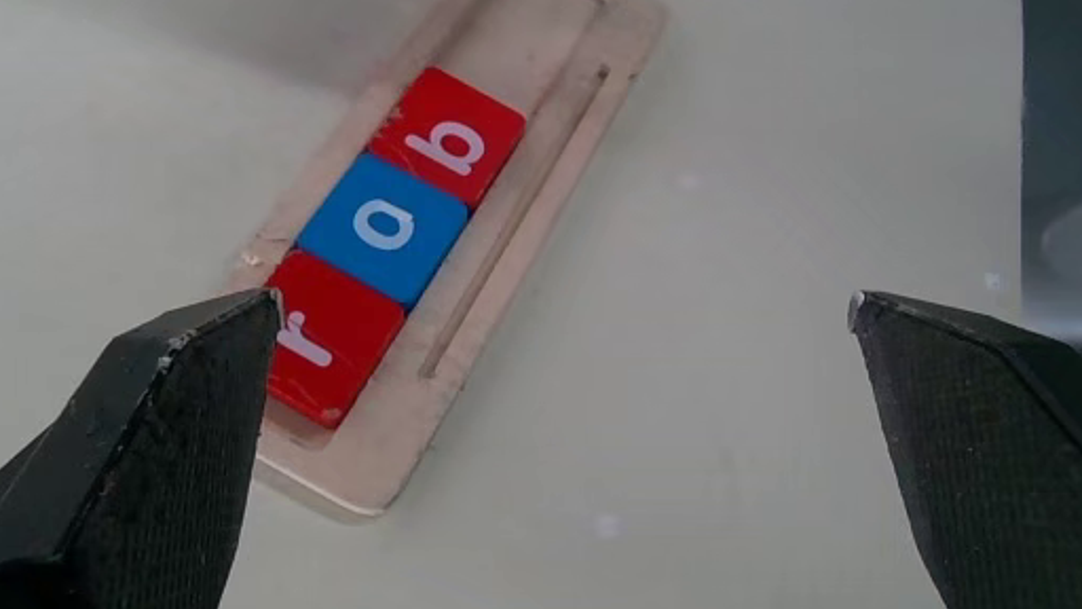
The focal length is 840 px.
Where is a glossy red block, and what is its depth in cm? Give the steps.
Pixel: (339, 324)
Endpoints: (278, 401), (349, 278)
Size in the image = sqrt((349 - 278)^2 + (401 - 278)^2) = 142 px
Physical size ≈ 3.2 cm
Depth = focal length * physical size / size in the image = 840 * 3.2 / 142 = 18.9 cm
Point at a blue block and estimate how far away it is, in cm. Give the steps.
Pixel: (387, 225)
Endpoints: (330, 195), (441, 260)
Size in the image = sqrt((441 - 330)^2 + (260 - 195)^2) = 129 px
Physical size ≈ 3.1 cm
Depth = focal length * physical size / size in the image = 840 * 3.1 / 129 = 20.2 cm
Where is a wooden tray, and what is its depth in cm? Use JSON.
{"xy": [531, 28], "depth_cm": 23.9}
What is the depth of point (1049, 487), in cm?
6.7
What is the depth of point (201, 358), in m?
0.08
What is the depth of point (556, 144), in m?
0.22
